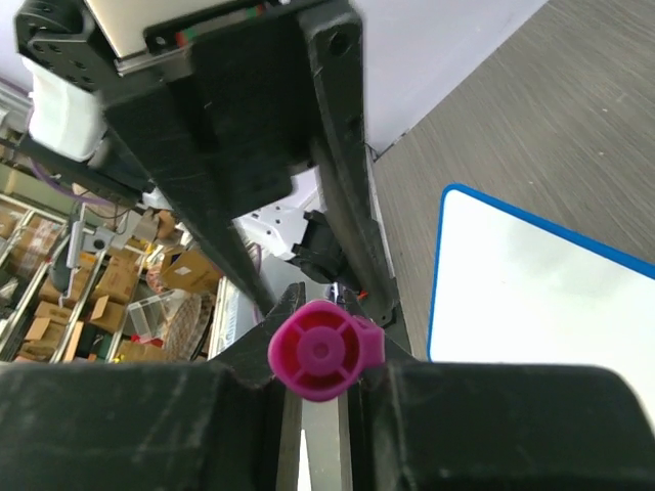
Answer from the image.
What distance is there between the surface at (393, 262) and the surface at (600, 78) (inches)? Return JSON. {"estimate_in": 13.1}
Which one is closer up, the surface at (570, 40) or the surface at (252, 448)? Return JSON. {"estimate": "surface at (252, 448)"}
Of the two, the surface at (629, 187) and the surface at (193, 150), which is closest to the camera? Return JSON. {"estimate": "surface at (193, 150)"}
